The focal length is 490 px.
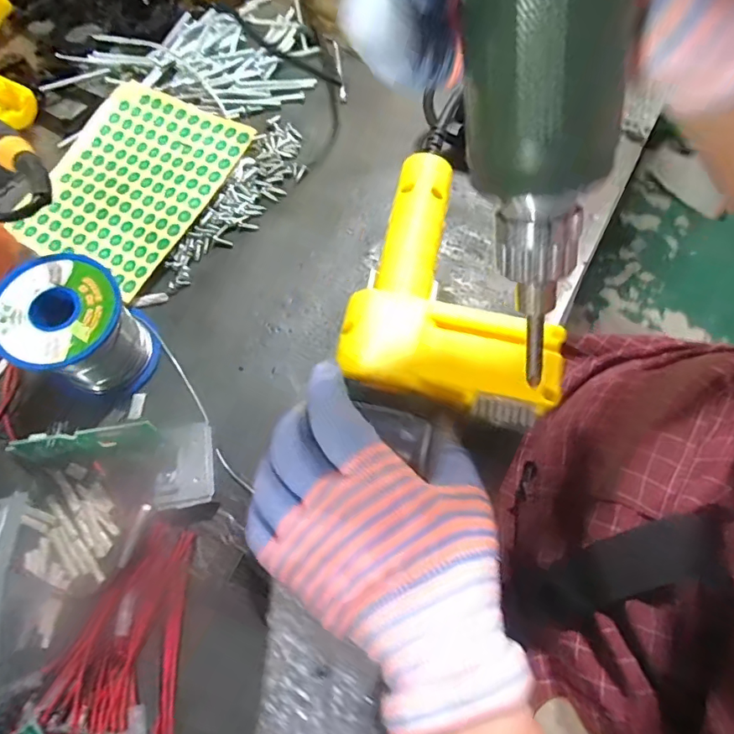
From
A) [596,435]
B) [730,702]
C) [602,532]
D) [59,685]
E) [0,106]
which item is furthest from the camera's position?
[0,106]

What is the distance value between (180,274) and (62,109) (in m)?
0.199

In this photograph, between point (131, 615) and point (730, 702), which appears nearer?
point (730, 702)

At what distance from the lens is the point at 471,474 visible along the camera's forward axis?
0.236m

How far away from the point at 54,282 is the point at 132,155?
15.3cm

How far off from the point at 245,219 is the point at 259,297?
0.064 m

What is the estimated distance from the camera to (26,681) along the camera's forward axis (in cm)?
24.6

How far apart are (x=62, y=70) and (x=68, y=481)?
0.339 metres

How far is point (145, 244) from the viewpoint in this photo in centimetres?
32.9

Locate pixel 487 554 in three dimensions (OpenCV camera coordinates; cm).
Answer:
(5.2, 8.0, 20.8)

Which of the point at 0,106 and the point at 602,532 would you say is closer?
the point at 602,532

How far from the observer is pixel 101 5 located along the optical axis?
41.9cm

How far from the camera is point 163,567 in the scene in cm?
26.4

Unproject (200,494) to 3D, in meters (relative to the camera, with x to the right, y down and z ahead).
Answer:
(-0.091, 0.069, 0.263)

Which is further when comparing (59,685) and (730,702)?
(59,685)

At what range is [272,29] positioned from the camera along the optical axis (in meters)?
0.408

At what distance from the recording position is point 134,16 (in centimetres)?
42.1

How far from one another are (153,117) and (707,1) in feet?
1.185

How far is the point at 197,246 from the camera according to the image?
0.332 m

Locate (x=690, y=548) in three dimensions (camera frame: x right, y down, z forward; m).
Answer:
(0.175, 0.098, 0.263)

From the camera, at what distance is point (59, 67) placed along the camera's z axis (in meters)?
0.402

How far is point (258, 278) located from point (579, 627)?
0.300 metres

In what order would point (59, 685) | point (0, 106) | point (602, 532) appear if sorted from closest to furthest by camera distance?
point (59, 685) → point (602, 532) → point (0, 106)
